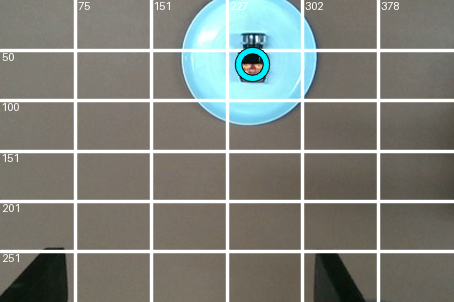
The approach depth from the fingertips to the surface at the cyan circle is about 41.5 centimetres.
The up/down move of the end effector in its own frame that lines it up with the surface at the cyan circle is 9.3 centimetres up.
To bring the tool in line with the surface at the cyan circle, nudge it right.
